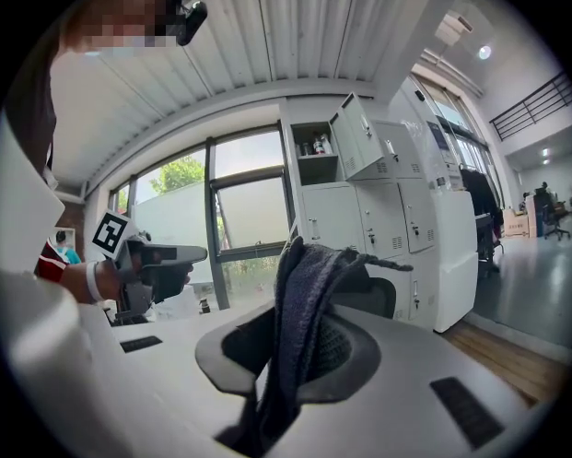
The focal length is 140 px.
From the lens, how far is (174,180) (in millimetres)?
1644

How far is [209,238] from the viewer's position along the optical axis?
1468mm

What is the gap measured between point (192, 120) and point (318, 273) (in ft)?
7.220

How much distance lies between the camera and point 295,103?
51.29 inches

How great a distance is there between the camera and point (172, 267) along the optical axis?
0.630 ft

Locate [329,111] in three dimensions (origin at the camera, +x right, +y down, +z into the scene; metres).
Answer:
(0.478, -1.327, 1.277)

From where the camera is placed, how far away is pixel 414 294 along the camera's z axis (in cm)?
64.0

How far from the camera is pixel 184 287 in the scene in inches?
42.03

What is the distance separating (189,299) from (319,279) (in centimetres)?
149.2

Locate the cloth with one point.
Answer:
[301,307]

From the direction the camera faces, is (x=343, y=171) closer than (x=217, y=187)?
Yes

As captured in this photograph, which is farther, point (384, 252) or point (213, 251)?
point (213, 251)

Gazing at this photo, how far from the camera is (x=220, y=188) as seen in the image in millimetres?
1594

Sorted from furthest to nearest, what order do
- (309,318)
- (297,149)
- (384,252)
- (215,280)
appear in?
(215,280) → (297,149) → (384,252) → (309,318)

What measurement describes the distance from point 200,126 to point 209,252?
1539mm

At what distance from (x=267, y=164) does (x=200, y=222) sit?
107.4 centimetres

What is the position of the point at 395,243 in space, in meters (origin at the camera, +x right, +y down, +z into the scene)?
(0.622, 0.083, 0.670)

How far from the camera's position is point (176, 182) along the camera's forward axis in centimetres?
163.8
